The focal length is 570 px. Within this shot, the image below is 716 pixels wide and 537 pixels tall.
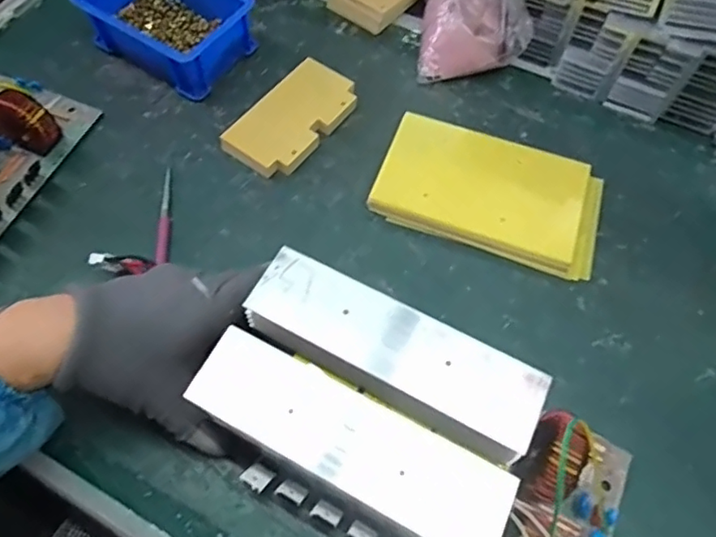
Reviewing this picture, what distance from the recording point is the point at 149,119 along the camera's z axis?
0.507 metres

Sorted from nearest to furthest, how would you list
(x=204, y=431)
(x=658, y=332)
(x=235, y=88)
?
(x=204, y=431) → (x=658, y=332) → (x=235, y=88)

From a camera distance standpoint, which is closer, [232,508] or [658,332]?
[232,508]

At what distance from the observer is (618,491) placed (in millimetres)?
374

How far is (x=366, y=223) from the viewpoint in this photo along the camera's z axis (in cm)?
46.1

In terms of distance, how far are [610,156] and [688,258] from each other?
0.105 m

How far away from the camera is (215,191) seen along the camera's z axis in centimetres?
47.4

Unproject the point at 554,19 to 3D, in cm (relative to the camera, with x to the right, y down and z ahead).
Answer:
(17.4, -22.1, 49.4)

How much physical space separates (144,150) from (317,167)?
0.509 feet

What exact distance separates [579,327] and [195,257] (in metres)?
0.292

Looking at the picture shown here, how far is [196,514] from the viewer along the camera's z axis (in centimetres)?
36.5

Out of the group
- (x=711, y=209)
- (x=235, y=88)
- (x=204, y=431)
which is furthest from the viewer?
(x=235, y=88)

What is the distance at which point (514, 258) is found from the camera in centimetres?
44.5

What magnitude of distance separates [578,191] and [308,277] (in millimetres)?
253

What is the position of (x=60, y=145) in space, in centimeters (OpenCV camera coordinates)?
(-25.8, -10.7, 47.9)

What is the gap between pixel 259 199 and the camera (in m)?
0.471

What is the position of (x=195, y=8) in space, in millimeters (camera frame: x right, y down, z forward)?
(-163, -262, 549)

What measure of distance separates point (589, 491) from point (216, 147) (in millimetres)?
382

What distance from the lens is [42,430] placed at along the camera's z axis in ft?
1.118

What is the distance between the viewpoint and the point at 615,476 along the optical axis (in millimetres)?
376

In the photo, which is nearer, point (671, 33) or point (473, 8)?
point (671, 33)

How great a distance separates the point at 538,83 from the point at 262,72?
0.865 ft

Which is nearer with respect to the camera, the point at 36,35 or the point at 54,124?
the point at 54,124
